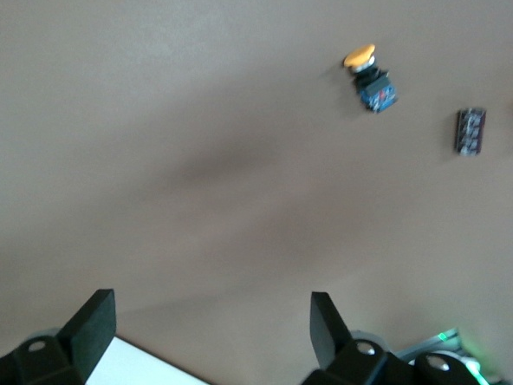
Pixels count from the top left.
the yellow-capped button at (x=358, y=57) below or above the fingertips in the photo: above
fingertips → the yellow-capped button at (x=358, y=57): 36.0 cm
